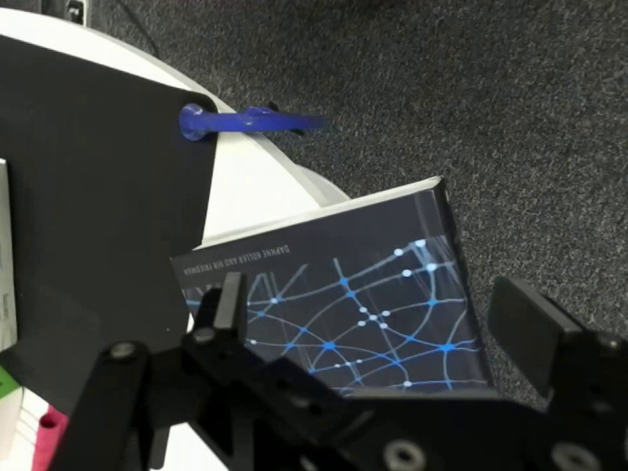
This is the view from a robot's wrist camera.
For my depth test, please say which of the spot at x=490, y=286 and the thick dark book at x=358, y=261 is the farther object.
The spot at x=490, y=286, I'd say.
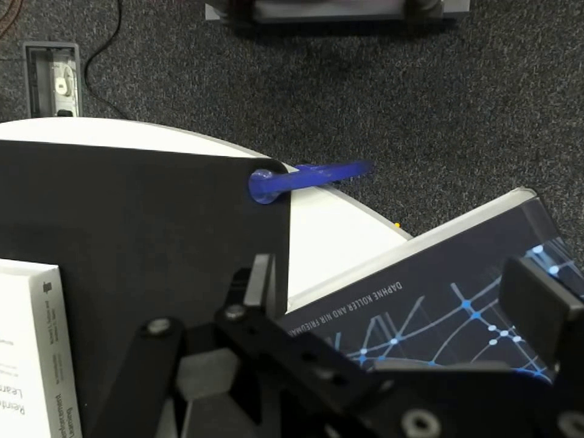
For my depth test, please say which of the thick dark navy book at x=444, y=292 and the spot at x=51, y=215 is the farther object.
The spot at x=51, y=215, I'd say.
